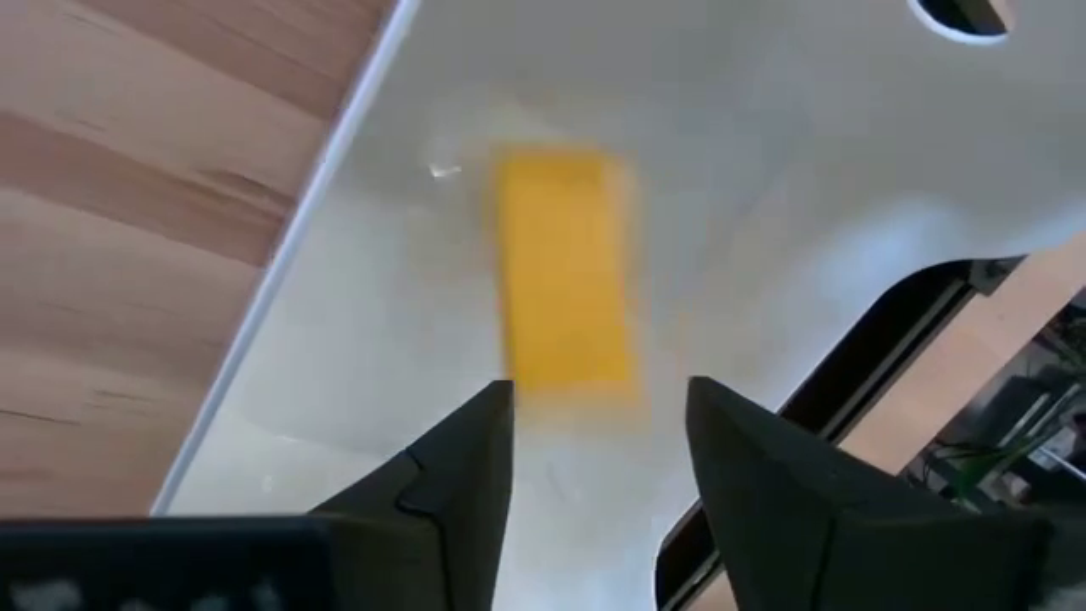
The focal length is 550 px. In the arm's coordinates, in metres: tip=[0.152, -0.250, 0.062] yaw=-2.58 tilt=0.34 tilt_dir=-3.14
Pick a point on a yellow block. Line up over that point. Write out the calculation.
Yellow block: pixel (565, 292)
Where the gripper would land: (532, 276)
Error right in the picture ≈ 0.008 m
Error up in the picture ≈ -0.005 m
Picture right, in the arm's axes = (cos(yaw), sin(yaw)) = (cos(-2.58), sin(-2.58)) = (-0.846, -0.533)
Picture up, in the arm's axes = (-sin(yaw), cos(yaw)) = (0.533, -0.846)
Move = error right × picture right + error up × picture up = 0.008 × (-0.846, -0.533) + (-0.005) × (0.533, -0.846) = (-0.009, 0.000) m
Goal = tip + move = (0.152, -0.250) + (-0.009, 0.000) = (0.143, -0.250) m
Length of the move = √((-0.009)² + 0.000²) = 0.009 m
Already lined up (within 0.02 m)? 0.009 < 0.02, so yes
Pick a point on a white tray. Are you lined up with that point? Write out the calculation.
White tray: pixel (815, 221)
Where the gripper would land: (532, 276)
Error right in the picture ≈ 0.093 m
Error up in the picture ≈ 0.007 m
Picture right, in the arm's axes = (cos(yaw), sin(yaw)) = (cos(-2.58), sin(-2.58)) = (-0.846, -0.533)
Picture up, in the arm's axes = (-sin(yaw), cos(yaw)) = (0.533, -0.846)
Move = error right × picture right + error up × picture up = 0.093 × (-0.846, -0.533) + 0.007 × (0.533, -0.846) = (-0.075, -0.055) m
Goal = tip + move = (0.152, -0.250) + (-0.075, -0.055) = (0.077, -0.305) m
Length of the move = √((-0.075)² + (-0.055)²) = 0.093 m
Lined up (within 0.02 m)? 0.093 ≥ 0.02, so no
